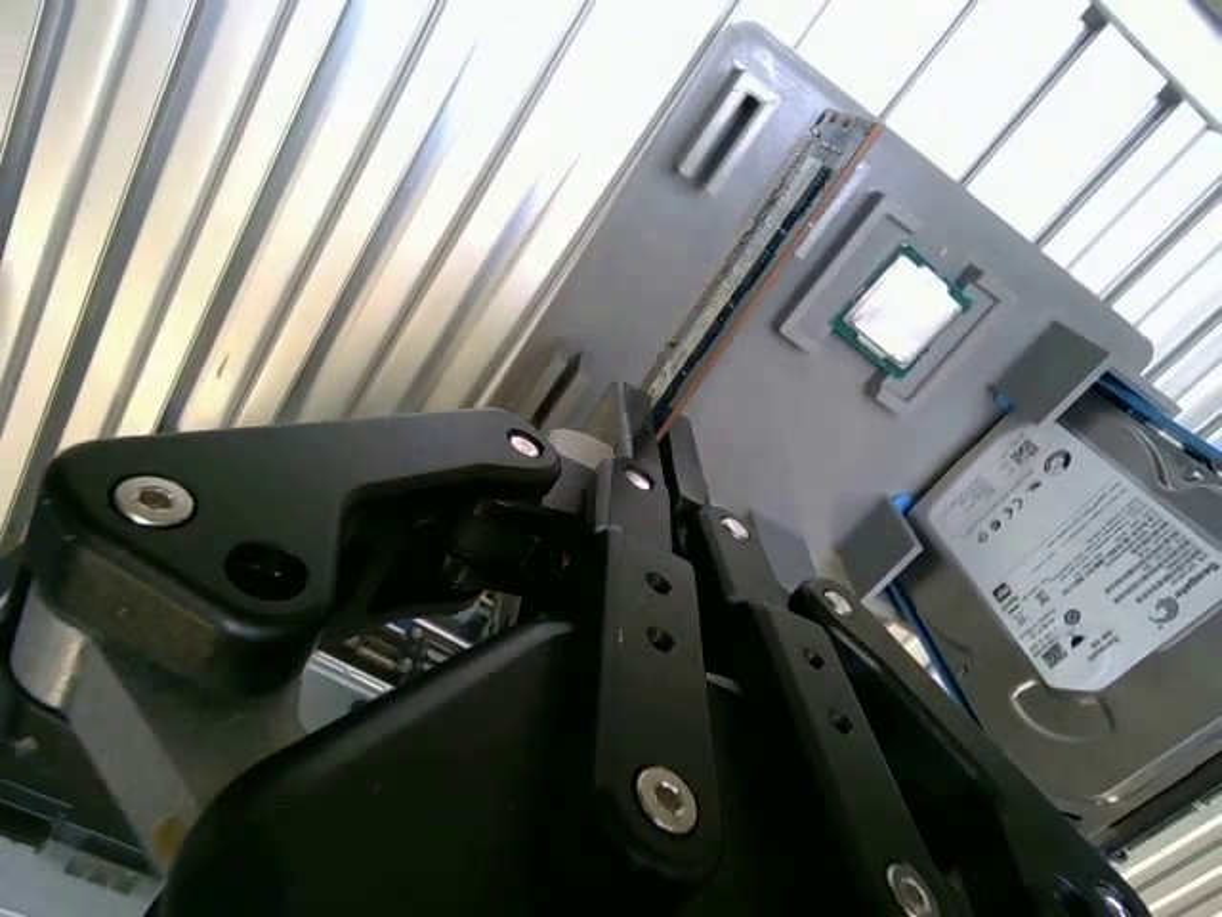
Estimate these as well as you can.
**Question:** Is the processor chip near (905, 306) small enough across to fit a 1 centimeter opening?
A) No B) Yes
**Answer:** A) No

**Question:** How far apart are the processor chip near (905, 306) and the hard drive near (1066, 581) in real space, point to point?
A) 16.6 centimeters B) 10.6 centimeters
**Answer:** B) 10.6 centimeters

